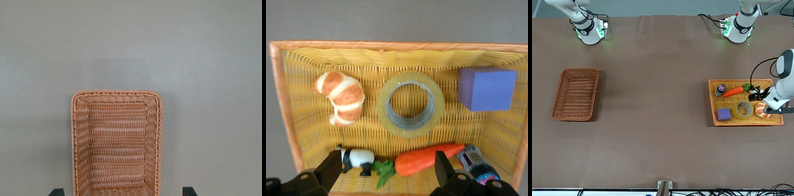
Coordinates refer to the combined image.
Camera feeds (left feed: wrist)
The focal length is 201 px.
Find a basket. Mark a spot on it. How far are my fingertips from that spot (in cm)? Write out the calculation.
Where the fingertips would meet: at (124, 191), depth ~ 16.4 cm
Basket: at (116, 149), depth ~ 60.9 cm
Ahead = object depth - fingertip depth = 60.9 - 16.4 = 44.5 cm
Right of the fingertips ~ -5.2 cm
Down from the fingertips ~ 3.4 cm
Straight-line distance = sqrt(ahead**2 + right**2 + down**2) = sqrt(44.5**2 + (-5.2)**2 + 3.4**2) = 44.9 cm
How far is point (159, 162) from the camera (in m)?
0.561
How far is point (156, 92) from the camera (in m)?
0.591
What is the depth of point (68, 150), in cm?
60.6
